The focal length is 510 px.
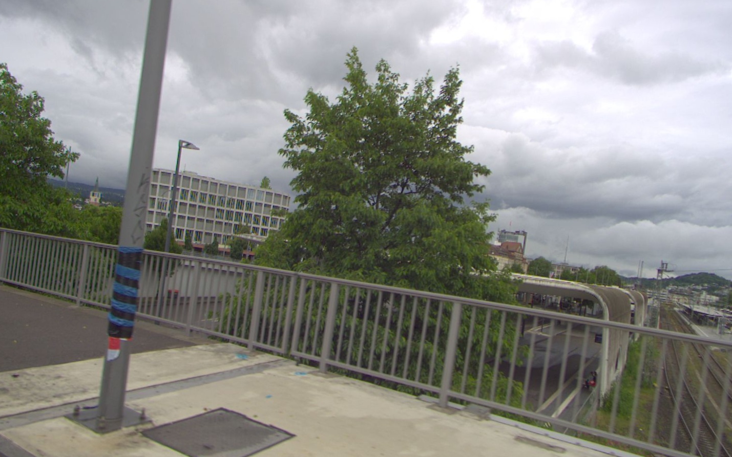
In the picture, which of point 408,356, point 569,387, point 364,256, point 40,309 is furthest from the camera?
point 569,387

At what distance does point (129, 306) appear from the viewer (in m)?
3.26

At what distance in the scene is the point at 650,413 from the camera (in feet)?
116

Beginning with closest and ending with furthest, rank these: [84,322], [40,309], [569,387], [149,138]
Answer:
1. [149,138]
2. [84,322]
3. [40,309]
4. [569,387]

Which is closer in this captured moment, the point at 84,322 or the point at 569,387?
the point at 84,322

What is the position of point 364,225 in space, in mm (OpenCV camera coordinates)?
(-22, -46, 10171)

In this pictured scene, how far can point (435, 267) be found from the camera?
31.7 ft

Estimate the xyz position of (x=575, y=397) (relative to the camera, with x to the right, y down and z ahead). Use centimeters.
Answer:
(1431, 1112, 3436)

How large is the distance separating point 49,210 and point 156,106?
1199 cm

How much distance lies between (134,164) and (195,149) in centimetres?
1154

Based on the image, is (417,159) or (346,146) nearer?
(346,146)

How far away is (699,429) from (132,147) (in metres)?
40.9

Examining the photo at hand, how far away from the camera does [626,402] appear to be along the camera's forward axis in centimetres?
3696

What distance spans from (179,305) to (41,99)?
10.6m

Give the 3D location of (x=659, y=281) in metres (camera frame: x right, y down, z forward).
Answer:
(25.50, 4.48, 44.61)

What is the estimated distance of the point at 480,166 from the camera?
10178mm

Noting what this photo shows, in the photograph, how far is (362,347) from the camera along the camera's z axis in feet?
29.9

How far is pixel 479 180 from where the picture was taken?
420 inches

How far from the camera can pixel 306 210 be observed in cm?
1081

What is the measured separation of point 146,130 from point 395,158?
8.20 m

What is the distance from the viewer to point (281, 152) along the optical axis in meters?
10.3

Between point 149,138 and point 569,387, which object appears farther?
point 569,387

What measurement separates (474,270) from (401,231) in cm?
208
